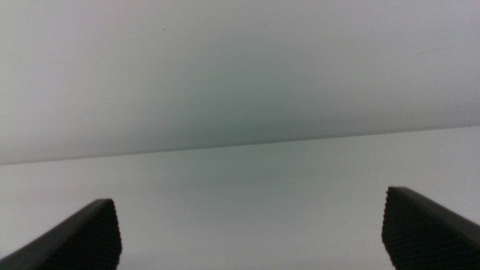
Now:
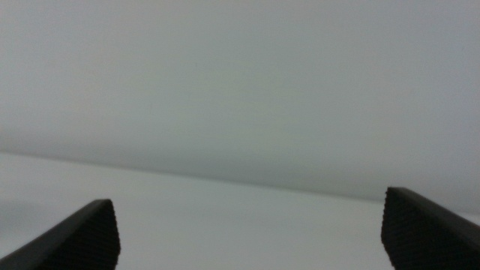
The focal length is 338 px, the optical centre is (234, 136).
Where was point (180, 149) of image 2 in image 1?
[168, 126]
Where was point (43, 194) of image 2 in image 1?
[38, 198]
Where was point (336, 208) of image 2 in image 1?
[334, 148]
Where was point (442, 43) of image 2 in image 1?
out of view
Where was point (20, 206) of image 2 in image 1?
[17, 214]
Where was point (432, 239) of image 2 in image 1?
on the gripper
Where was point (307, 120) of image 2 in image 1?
[289, 67]
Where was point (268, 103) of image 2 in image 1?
[245, 59]
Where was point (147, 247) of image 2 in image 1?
[151, 224]
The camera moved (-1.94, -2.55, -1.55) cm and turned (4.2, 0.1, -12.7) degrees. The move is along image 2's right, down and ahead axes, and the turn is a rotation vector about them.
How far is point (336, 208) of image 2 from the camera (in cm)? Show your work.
Match in image 1: (334, 148)
Lens distortion: small
Corrected for the turn = (334, 148) rotated by (-4.2, -0.1, 12.7) degrees = (326, 195)
Disparity in y = 195 - 208 = -13 px
Pixels from centre = 195 - 136 = 59 px
Depth = (focal length * move down - pixels from centre * move ahead) / disparity = (338 * (-2.55) - 59 * (-1.55)) / (-13) = (-861.9 - (-91.45)) / (-13) = -770.45 / (-13) = 59.3 cm
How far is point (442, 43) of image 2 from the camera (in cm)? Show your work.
Match in image 1: out of view, so can't triangulate
Estimated depth: about 57.8 cm
